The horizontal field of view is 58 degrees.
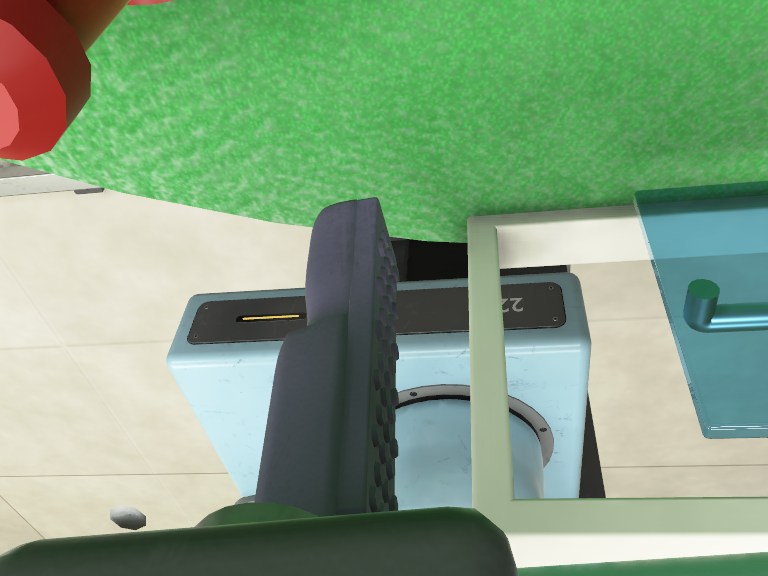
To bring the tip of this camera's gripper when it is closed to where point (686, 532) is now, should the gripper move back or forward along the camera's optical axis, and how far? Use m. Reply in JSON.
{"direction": "forward", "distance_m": 0.108}

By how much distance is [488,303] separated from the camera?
1.029 feet

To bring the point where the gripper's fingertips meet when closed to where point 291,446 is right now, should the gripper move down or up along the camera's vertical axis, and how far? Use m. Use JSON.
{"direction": "down", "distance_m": 0.029}

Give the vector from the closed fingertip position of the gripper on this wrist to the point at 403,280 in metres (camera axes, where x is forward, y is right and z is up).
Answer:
(0.869, 0.026, 0.001)

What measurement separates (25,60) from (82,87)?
14 millimetres

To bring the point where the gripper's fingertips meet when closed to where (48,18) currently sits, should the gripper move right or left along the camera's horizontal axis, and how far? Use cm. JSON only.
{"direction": "left", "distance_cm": 6.2}

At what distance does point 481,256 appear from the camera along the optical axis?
1.106 ft

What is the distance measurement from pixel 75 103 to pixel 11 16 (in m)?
0.018

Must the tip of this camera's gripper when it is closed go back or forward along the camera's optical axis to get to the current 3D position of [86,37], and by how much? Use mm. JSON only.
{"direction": "forward", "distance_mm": 26}

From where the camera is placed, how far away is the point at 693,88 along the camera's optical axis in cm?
30.2

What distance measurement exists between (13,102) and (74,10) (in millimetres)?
31

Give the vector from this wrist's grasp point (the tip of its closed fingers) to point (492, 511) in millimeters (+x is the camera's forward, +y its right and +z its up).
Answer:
(123, 36, -88)

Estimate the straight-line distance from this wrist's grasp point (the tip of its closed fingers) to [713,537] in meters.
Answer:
0.175

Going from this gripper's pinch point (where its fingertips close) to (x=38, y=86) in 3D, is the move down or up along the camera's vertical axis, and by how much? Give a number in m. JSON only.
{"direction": "up", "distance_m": 0.026}

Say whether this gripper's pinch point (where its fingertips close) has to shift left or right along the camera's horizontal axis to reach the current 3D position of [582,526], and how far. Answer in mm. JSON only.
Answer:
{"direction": "right", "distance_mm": 65}

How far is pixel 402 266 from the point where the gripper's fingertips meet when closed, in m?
0.894

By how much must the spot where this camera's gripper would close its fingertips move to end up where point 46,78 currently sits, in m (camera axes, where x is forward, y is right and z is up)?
(0.003, -0.061, 0.027)

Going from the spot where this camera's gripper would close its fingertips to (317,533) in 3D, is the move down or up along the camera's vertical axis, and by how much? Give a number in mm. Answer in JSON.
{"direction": "down", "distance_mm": 23}

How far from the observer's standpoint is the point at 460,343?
501 mm

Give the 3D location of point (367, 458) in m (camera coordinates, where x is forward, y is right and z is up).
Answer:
(0.080, -0.002, -0.020)
